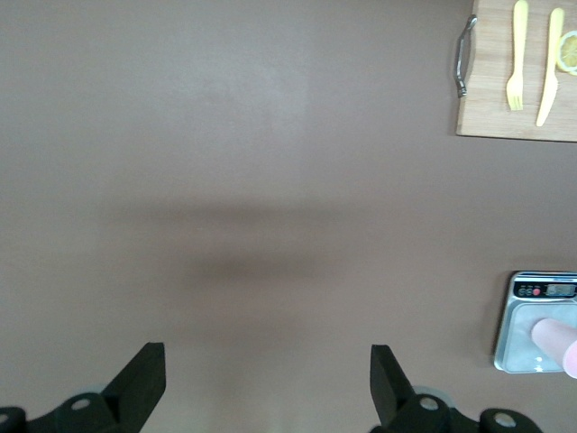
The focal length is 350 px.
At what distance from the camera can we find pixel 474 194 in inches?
23.85

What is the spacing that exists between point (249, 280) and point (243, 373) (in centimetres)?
17.9

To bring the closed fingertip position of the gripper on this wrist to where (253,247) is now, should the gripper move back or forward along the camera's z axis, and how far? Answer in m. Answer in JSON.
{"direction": "forward", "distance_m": 0.417}

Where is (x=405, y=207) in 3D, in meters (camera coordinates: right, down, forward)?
(0.195, -0.021, 0.597)

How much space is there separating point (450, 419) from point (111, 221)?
0.557 meters

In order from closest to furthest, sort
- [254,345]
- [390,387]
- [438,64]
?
[390,387] < [438,64] < [254,345]

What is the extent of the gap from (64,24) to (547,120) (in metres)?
0.762

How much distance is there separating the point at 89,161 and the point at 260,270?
1.024 ft

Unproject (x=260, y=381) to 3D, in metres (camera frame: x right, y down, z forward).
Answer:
(-0.057, 0.295, 0.638)

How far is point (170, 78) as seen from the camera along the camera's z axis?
511 mm

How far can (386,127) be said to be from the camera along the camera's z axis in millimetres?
563

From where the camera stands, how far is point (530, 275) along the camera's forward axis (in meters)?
0.633

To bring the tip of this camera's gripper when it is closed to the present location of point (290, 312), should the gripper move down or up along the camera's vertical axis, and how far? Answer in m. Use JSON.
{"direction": "down", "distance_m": 0.100}

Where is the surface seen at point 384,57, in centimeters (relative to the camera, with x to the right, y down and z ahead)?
(14.4, -25.3, 53.8)

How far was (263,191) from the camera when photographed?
0.563m

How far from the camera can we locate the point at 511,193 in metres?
0.614

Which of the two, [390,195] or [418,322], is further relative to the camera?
[418,322]

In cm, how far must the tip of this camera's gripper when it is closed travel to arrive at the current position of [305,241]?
42.7

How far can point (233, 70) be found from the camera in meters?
0.518

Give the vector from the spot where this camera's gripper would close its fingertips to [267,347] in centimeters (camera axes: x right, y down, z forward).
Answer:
(-3.3, 16.6, 46.1)

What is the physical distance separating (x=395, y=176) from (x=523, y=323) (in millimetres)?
371

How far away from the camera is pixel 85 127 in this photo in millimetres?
512

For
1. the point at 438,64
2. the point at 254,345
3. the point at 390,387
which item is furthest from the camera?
the point at 254,345

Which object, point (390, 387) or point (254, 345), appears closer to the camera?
point (390, 387)

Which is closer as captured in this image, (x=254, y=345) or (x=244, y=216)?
(x=244, y=216)

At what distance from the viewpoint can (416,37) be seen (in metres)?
0.537

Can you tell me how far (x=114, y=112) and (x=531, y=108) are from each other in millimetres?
665
